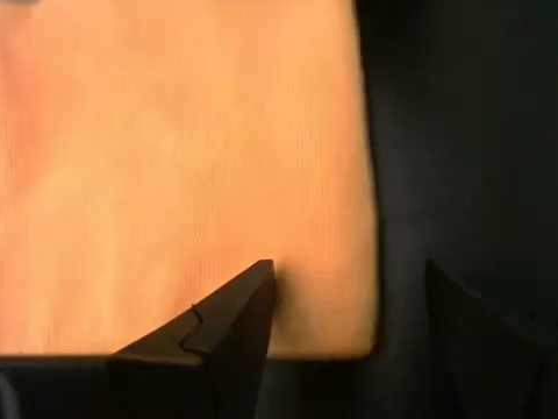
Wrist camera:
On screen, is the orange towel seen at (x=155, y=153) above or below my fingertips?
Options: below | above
above
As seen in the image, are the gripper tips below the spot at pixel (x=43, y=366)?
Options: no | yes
no
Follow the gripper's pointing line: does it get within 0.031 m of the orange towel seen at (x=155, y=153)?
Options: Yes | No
No
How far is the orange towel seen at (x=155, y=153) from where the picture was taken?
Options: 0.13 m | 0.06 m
0.13 m
